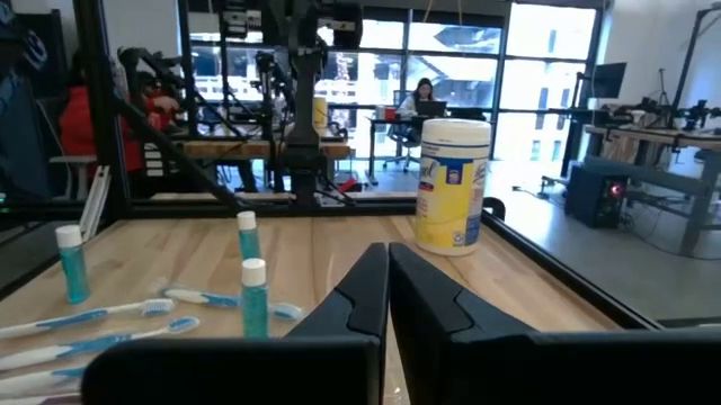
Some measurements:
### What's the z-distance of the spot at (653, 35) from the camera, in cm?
about 408.8 cm

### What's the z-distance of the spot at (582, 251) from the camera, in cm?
about 259.4 cm

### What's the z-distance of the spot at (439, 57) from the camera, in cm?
about 465.3 cm

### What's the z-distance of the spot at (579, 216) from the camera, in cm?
about 315.7 cm

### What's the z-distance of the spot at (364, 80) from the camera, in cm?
about 459.5 cm

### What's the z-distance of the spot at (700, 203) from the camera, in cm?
about 253.5 cm

